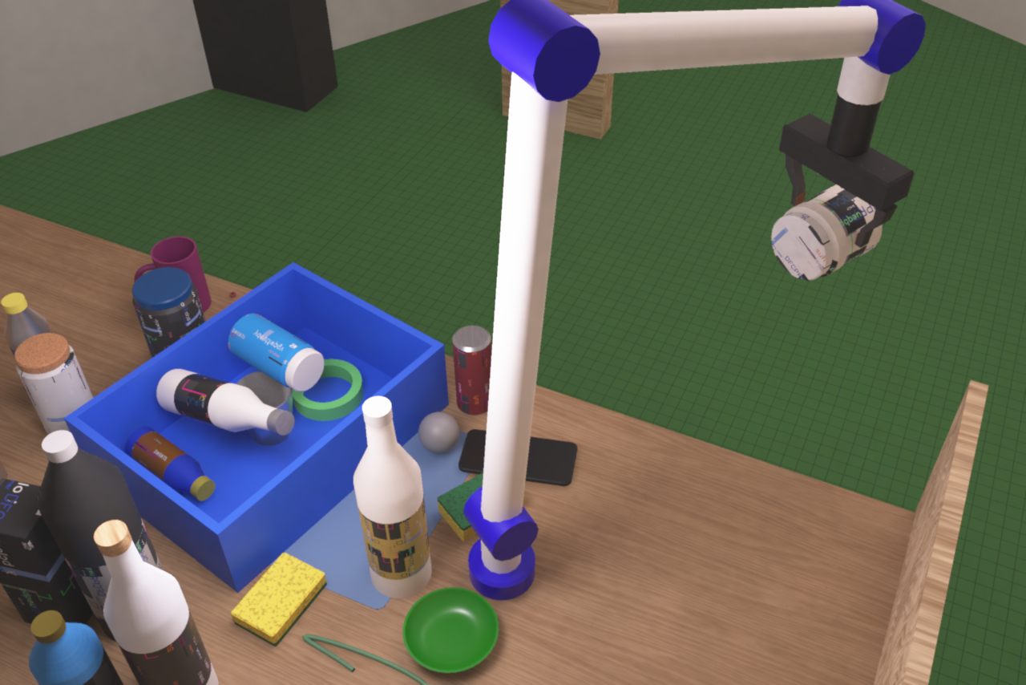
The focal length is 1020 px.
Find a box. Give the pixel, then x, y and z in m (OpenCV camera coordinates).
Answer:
[34, 559], at (-0.521, 0.236, 1.109)

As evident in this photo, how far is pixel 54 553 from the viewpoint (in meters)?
1.14

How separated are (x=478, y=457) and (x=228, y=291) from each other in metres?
0.56

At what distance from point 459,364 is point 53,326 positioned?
2.278 feet

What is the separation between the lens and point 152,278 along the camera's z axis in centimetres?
146.2

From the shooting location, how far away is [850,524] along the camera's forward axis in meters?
1.32

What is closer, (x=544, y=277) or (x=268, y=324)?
(x=544, y=277)

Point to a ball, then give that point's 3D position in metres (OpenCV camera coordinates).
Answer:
(438, 432), at (-0.100, 0.122, 1.377)

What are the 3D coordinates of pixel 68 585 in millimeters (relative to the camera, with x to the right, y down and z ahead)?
(-513, 280, 1176)

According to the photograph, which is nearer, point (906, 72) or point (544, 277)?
point (544, 277)

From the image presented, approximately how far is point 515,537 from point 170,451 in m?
0.50

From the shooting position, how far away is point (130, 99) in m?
3.52

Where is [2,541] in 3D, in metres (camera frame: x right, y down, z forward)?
(-0.551, 0.215, 1.100)

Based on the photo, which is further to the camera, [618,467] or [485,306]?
[485,306]

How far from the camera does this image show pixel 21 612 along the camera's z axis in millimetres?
1211

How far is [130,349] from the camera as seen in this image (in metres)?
1.58

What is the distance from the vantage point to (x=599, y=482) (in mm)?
1376

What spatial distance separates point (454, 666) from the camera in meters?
1.17

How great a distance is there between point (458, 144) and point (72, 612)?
2.43 metres
